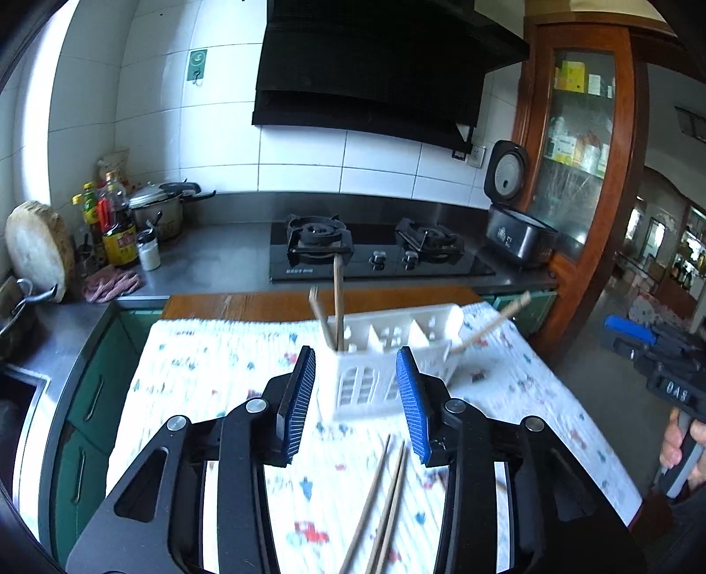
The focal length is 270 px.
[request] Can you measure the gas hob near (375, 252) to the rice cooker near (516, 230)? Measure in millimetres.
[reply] 596 mm
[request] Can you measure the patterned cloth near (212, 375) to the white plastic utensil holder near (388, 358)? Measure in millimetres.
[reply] 285 mm
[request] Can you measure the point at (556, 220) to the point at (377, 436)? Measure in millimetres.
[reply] 1245 mm
